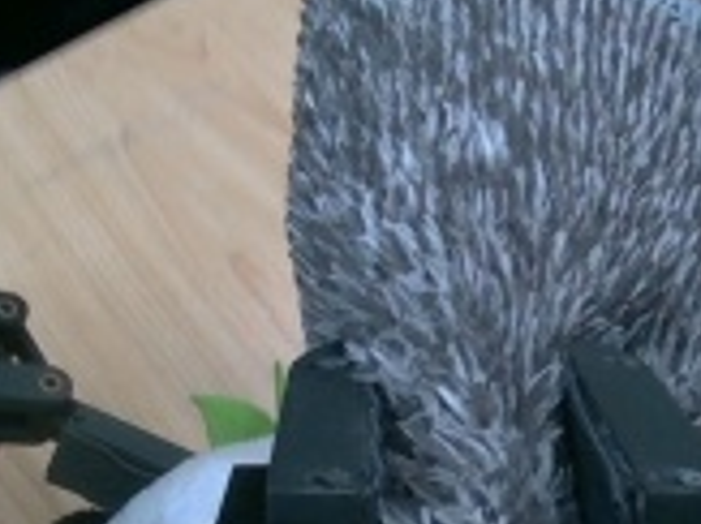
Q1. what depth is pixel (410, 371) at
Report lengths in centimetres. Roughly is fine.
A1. 9 cm

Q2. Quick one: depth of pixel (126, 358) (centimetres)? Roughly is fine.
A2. 32 cm

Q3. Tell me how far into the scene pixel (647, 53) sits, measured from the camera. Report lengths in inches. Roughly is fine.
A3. 4 in

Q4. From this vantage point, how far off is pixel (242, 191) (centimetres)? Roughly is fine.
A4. 37 cm

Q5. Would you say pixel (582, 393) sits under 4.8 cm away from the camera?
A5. no

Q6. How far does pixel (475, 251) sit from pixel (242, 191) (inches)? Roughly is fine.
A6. 11 in

